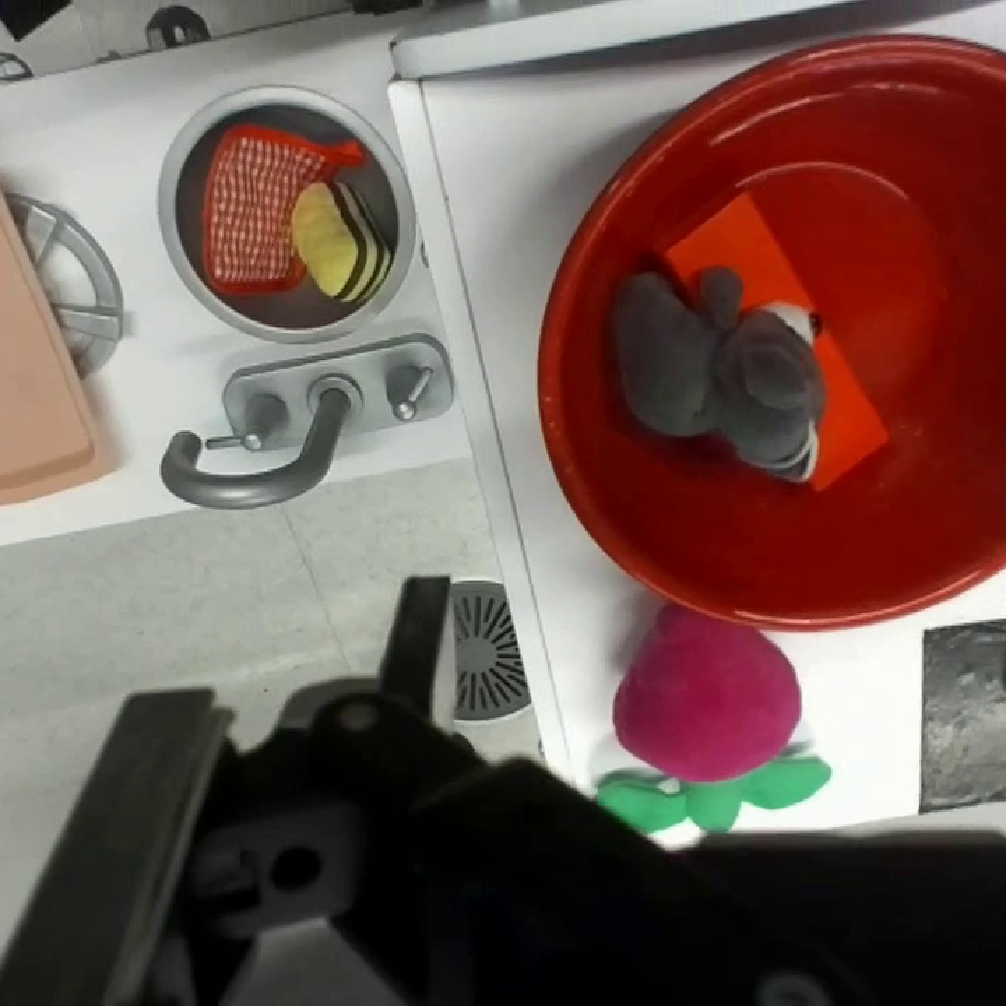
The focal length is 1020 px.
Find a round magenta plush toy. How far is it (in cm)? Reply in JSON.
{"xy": [707, 697], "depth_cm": 32.5}
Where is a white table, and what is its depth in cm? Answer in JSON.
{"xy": [92, 141], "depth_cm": 63.6}
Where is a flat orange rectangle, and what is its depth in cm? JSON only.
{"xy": [848, 436], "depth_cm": 31.0}
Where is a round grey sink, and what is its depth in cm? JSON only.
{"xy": [287, 333], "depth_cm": 68.9}
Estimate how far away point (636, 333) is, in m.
0.28
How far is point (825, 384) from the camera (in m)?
0.27
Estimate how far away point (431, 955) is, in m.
0.10
